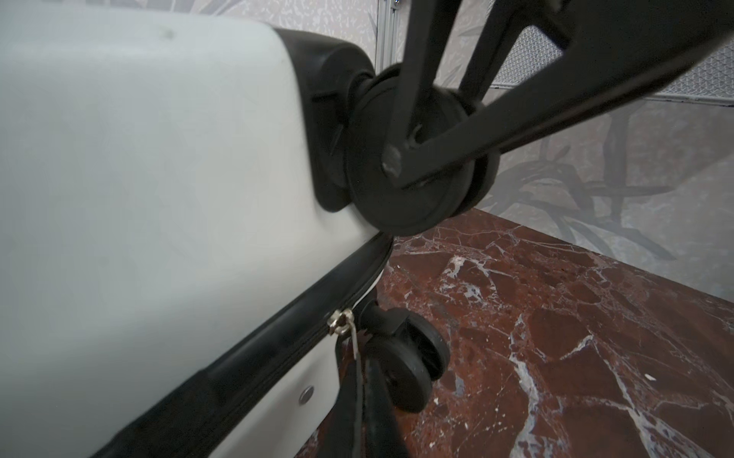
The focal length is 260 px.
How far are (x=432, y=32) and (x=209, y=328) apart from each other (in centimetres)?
10.1

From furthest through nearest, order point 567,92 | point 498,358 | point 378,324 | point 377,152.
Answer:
point 498,358 → point 378,324 → point 377,152 → point 567,92

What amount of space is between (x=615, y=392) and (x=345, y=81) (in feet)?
1.021

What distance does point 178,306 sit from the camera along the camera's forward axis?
68mm

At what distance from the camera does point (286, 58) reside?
81 mm

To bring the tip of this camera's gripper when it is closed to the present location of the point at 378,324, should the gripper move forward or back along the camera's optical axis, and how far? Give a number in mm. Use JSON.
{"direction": "forward", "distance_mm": 91}

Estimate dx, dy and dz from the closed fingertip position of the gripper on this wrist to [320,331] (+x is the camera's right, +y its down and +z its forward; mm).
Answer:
(-20, -6, 25)

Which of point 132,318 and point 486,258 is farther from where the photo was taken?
point 486,258

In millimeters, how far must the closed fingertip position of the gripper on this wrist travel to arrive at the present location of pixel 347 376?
14

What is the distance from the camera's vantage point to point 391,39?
1.884 feet

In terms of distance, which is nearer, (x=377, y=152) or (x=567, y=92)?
(x=567, y=92)

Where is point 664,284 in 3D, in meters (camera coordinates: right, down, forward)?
(0.390, 0.070, 0.335)

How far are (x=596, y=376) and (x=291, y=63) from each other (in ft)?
1.064

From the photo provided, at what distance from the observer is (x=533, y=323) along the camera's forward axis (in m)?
0.276

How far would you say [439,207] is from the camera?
9.4 cm

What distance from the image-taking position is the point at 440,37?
2.89 inches

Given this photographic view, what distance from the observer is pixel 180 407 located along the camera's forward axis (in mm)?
74

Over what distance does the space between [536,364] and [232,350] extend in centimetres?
26.4

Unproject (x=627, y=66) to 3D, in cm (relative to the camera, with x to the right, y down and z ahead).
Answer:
(4.1, -2.4, 4.1)

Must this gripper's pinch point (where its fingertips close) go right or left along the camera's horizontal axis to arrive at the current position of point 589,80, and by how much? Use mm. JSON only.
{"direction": "right", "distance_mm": 40}

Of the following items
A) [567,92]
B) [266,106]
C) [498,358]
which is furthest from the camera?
[498,358]

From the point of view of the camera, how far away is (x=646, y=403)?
21.2 centimetres

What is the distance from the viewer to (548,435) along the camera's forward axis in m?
0.191

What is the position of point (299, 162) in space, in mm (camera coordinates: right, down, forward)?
(-24, -22, 92)

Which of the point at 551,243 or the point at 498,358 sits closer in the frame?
the point at 498,358

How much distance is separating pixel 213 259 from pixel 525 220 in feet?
1.888

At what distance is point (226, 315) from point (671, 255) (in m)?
0.597
